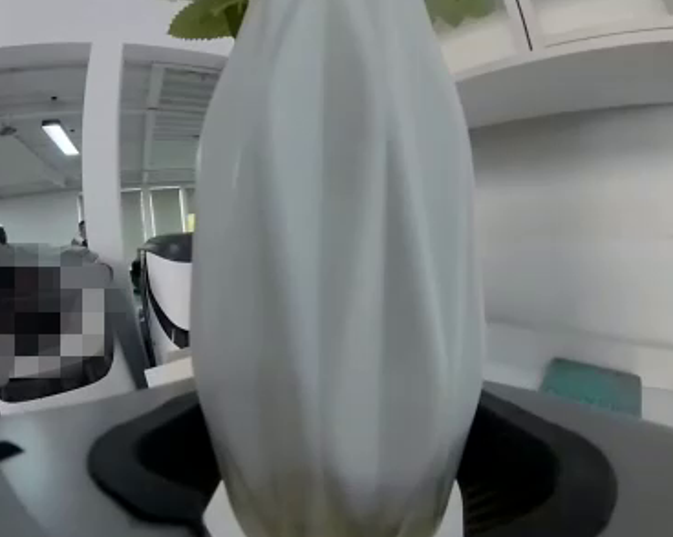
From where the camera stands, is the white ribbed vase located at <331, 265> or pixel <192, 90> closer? The white ribbed vase located at <331, 265>
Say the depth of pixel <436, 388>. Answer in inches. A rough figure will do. Around 3 in
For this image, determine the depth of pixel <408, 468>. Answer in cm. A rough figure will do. Around 7 cm
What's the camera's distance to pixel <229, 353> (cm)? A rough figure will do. Around 7 cm
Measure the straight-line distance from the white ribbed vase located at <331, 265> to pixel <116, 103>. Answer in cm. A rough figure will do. Around 197 cm
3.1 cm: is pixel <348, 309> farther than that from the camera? Yes
